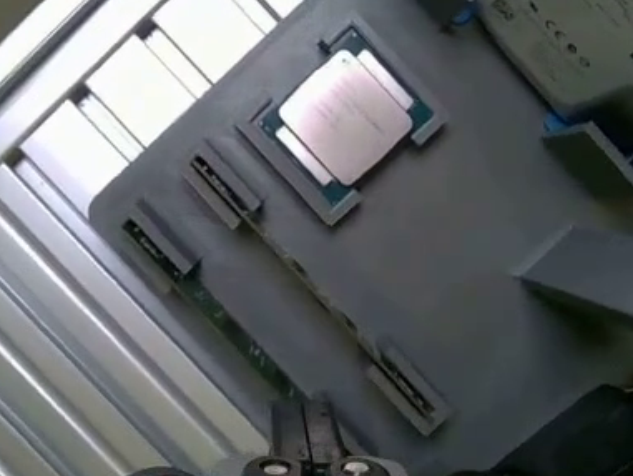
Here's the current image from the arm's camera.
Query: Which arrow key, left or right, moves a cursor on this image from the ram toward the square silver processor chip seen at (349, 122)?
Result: Right
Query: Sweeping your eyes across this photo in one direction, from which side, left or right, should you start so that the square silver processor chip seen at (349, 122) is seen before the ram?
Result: Right
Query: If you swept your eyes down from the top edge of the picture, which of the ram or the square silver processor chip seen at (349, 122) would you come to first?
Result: The square silver processor chip
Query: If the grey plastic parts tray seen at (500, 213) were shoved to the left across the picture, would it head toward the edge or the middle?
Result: The middle
